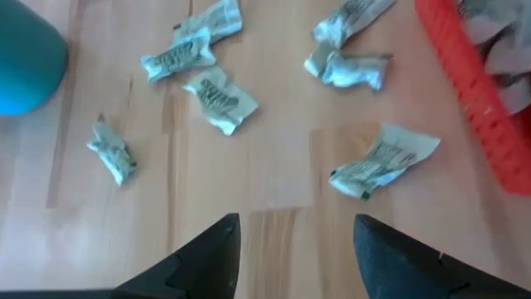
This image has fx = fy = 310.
Between the packet and the cup, my fingertips are closest to the packet.
